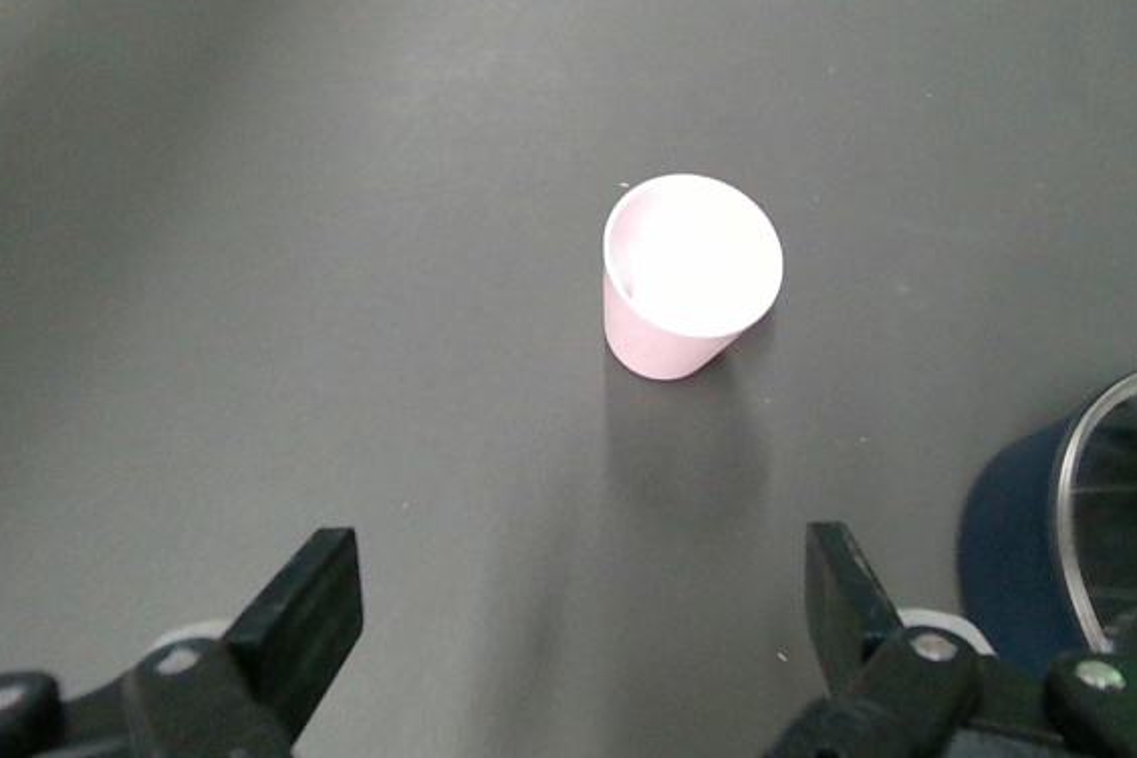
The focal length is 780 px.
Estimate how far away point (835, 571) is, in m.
0.13
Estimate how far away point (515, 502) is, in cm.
34.3
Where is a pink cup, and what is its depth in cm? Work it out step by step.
Location: (690, 244)
Endpoints: (692, 176), (692, 371)
Apparent span = 371 - 176 = 195 px
Physical span ≈ 8.7 cm
Distance = focal length · physical span / apparent span = 780 · 8.7 / 195 = 34.8 cm
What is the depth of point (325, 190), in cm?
40.0
